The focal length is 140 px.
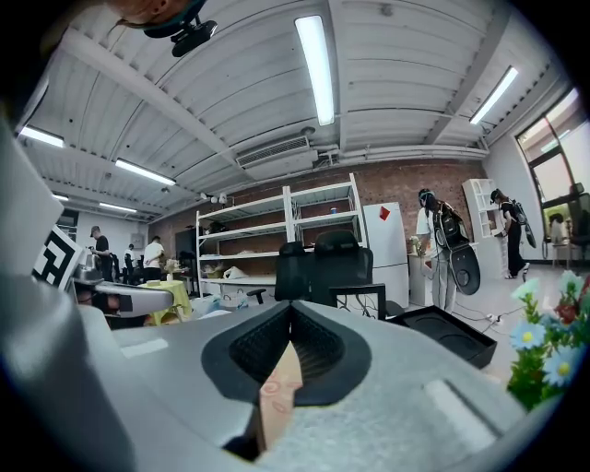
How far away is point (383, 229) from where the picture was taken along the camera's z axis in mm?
1608

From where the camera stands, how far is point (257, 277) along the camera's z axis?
2.350 meters

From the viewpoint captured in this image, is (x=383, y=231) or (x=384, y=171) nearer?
(x=383, y=231)

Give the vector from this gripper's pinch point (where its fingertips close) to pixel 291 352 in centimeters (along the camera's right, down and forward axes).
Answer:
(0.7, 23.6, 16.5)

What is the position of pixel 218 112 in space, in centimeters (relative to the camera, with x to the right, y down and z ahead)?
(-97.2, -159.0, 136.6)

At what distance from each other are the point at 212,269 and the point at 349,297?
8.801 ft

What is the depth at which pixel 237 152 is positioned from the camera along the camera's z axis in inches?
88.80

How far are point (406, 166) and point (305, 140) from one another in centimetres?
197.6

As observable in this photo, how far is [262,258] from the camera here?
2.673m

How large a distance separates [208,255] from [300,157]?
245.0cm

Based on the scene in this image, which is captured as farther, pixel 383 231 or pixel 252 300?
pixel 252 300

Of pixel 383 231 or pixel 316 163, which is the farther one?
pixel 316 163

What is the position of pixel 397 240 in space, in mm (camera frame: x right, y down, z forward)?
(1371, 103, 1543)

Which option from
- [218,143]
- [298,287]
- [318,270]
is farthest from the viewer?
[218,143]

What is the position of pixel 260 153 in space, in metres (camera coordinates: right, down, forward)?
(-0.511, -1.291, 2.076)

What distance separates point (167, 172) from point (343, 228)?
3781 mm

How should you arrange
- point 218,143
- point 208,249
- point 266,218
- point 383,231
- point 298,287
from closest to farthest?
point 298,287 → point 383,231 → point 218,143 → point 266,218 → point 208,249

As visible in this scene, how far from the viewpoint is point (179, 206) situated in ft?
11.865

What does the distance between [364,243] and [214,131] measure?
267.2cm

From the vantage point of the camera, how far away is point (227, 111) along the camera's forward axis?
138.8 cm

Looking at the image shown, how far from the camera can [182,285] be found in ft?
4.444

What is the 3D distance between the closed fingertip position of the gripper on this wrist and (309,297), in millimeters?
1088

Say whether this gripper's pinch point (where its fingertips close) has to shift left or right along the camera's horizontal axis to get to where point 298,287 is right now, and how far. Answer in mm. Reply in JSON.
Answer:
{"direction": "right", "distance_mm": 76}

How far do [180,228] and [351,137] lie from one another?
193.82 inches

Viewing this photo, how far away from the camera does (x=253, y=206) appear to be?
2.349 metres

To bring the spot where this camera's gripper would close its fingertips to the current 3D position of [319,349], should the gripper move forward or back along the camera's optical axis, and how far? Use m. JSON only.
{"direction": "back", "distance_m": 0.034}

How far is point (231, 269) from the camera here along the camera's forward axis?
88.43 inches
